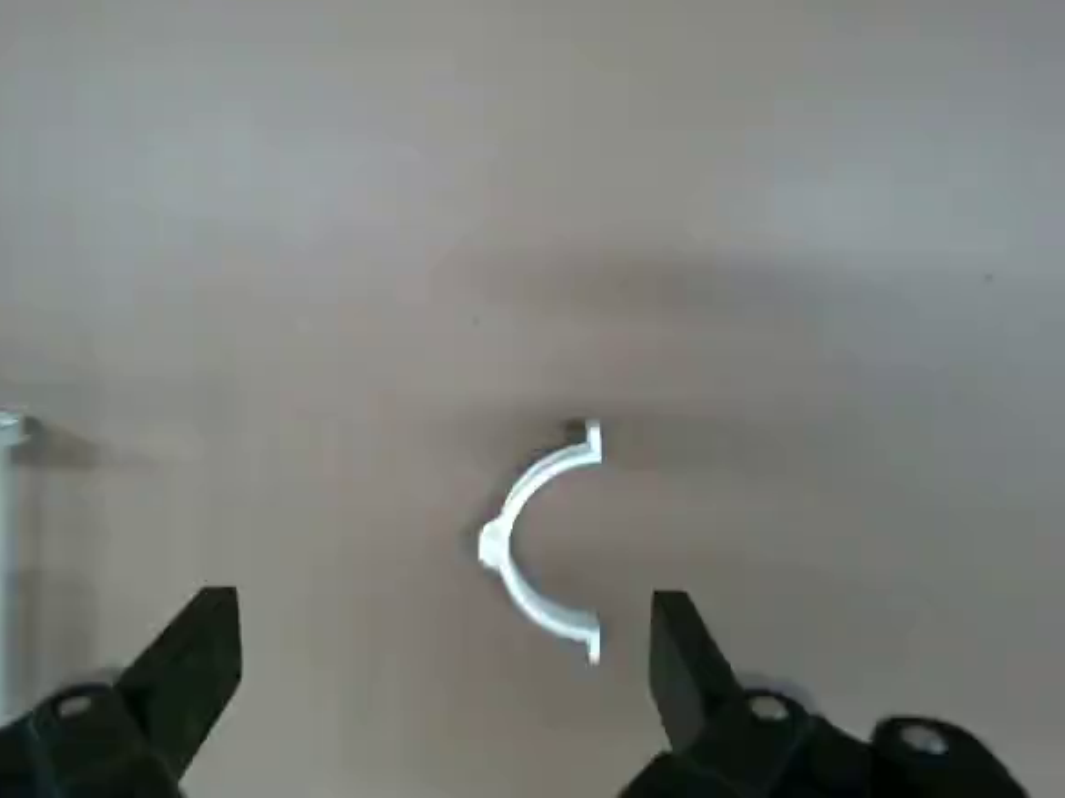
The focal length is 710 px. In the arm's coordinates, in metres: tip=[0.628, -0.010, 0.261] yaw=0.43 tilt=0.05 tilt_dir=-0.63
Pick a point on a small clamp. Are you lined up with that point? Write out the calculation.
Small clamp: pixel (497, 544)
Going straight down, the gripper lands at: (469, 383)
Offset right in the picture ≈ 0.016 m
Offset up in the picture ≈ -0.097 m
Picture right, in the arm's axes = (cos(yaw), sin(yaw)) = (cos(0.43), sin(0.43)) = (0.909, 0.417)
Picture up, in the arm's axes = (-sin(yaw), cos(yaw)) = (-0.417, 0.909)
Move = offset right * picture right + offset up * picture up = 0.016 * (0.909, 0.417) + (-0.097) * (-0.417, 0.909) = (0.055, -0.082) m
New position = tip + move = (0.628, -0.010) + (0.055, -0.082) = (0.683, -0.092) m
Distance to move = sqrt(0.055^2 + (-0.082)^2) = 0.099 m
Lined up (within 0.02 m)? 0.099 >= 0.02, so no
